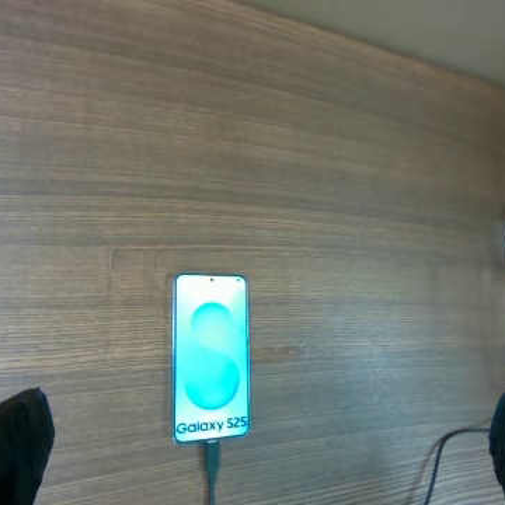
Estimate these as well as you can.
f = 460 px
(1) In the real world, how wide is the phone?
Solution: Probably around 69 mm.
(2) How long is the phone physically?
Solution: Roughly 144 mm.
